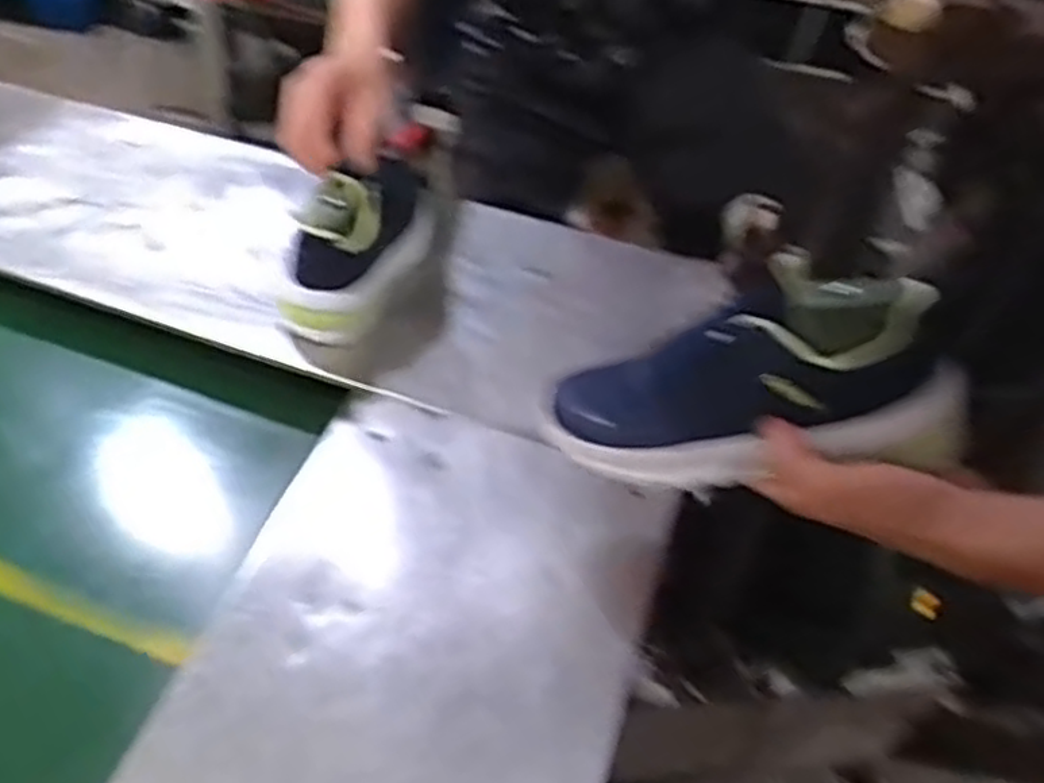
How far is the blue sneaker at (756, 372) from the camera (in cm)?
54.3
